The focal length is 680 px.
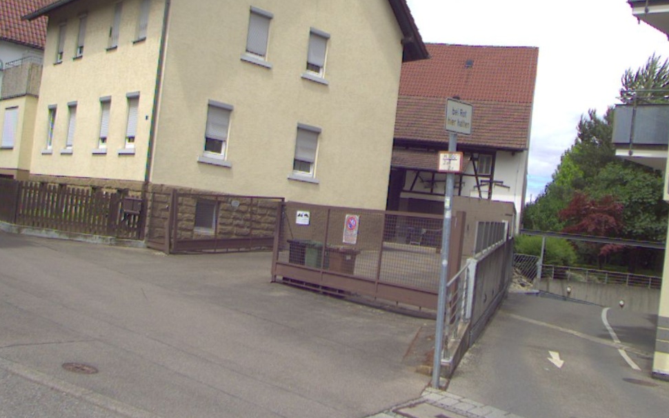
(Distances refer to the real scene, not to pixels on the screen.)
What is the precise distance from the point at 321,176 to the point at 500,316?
8032mm

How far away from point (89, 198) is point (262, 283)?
6648 millimetres

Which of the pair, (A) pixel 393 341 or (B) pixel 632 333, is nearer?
(A) pixel 393 341

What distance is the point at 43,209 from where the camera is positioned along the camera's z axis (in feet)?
58.3

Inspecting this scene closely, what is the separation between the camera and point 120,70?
20610 millimetres

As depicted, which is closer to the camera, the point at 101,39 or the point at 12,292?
the point at 12,292

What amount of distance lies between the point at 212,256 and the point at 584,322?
10.0m

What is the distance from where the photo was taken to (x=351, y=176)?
23.2m

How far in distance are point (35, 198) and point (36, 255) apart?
434 centimetres

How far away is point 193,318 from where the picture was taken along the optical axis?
9.27 meters

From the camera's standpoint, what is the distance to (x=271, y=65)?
67.8ft

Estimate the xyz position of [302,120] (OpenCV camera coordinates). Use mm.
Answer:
(-1013, -2696, 21639)

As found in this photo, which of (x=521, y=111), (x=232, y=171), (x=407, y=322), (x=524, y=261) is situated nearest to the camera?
(x=407, y=322)

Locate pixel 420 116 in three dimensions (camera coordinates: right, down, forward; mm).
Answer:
(5090, -5286, 40350)

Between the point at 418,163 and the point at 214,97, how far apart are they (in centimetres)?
1915

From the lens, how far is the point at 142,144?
19.0 metres

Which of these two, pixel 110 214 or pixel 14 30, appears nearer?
pixel 110 214

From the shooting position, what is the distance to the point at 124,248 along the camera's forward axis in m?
17.5

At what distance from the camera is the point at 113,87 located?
20.8m

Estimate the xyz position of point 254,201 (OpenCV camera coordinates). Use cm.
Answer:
(-240, -23, 2032)

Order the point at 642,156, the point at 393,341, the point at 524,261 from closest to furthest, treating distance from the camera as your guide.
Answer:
the point at 393,341
the point at 642,156
the point at 524,261

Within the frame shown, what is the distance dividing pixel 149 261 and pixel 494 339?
8.18 metres

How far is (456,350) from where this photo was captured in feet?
27.2
